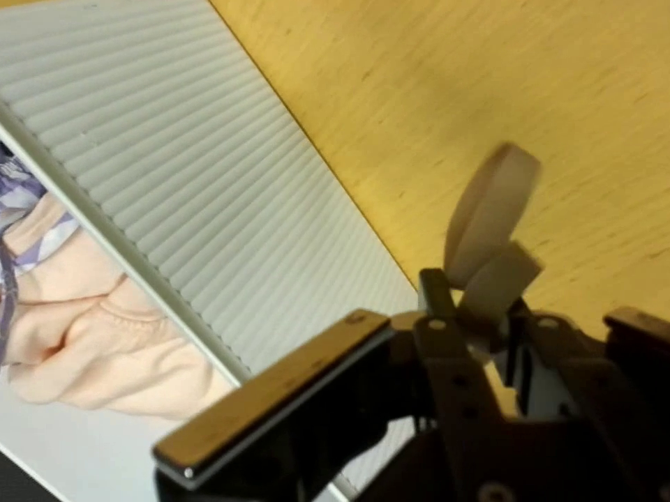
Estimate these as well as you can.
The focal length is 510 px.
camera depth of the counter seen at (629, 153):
25 centimeters.
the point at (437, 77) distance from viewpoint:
27 centimeters.
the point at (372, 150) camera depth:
31 centimeters.
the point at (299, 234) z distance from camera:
28 centimeters.
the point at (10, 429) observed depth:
41 centimeters.
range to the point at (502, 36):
24 centimeters.
